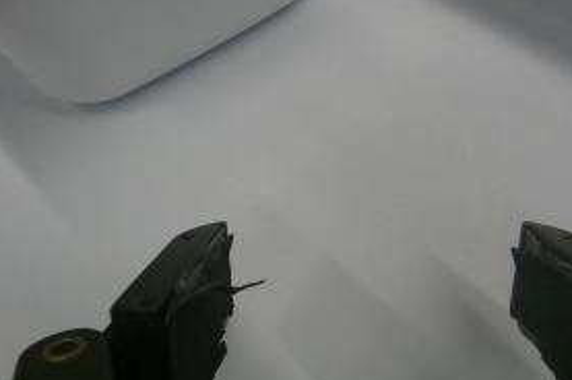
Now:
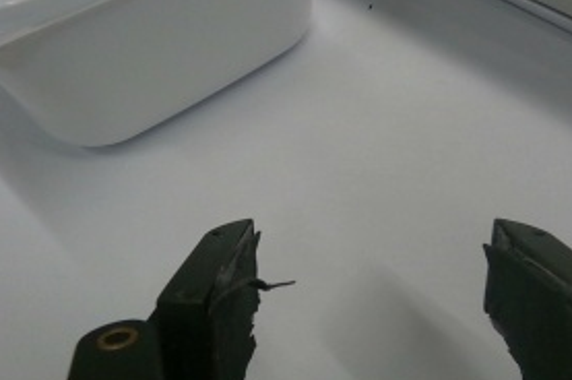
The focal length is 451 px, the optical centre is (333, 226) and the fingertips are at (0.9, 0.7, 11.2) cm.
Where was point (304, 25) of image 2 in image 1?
out of view
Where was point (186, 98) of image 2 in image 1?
[181, 53]
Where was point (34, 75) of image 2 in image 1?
[14, 19]
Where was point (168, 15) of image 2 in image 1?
out of view
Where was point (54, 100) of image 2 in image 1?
[39, 48]
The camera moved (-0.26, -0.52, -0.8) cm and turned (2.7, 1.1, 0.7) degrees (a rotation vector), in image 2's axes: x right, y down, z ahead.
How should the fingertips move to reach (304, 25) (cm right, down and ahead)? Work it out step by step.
Same point in image 1: out of view, so can't triangulate
Depth: about 18.4 cm
Right of the camera = (x - centre x) * depth / focal length = (304 - 333) * 18.4 / 451 = -1.2 cm
Down from the camera = (y - centre y) * depth / focal length = (25 - 226) * 18.4 / 451 = -8.2 cm
From the fingertips = (right, down, depth) - fingertips = (-1.2, -8.2, 18.4) - (0.9, 0.7, 11.2) = (-2.1, -8.9, 7.2) cm
Between the fingers? no
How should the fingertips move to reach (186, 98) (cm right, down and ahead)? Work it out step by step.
Same point in image 1: (181, 53)
Lens distortion: small
Corrected for the turn = (181, 53) rotated by (-2.7, -1.1, -0.7) degrees = (172, 78)
Disparity in y = 78 - 98 = -20 px
Pixels from centre = 78 - 226 = -148 px
Depth = (focal length * move down - pixels from centre * move ahead) / disparity = (451 * (-0.52) - (-148) * (-0.8)) / (-20) = (-234.52 - 118.4) / (-20) = -352.92 / (-20) = 17.6 cm
Right of the camera = (x - centre x) * depth / focal length = (186 - 333) * 17.6 / 451 = -5.7 cm
Down from the camera = (y - centre y) * depth / focal length = (98 - 226) * 17.6 / 451 = -5.0 cm
From the fingertips = (right, down, depth) - fingertips = (-5.7, -5.0, 17.6) - (0.9, 0.7, 11.2) = (-6.6, -5.7, 6.4) cm
Between the fingers? no
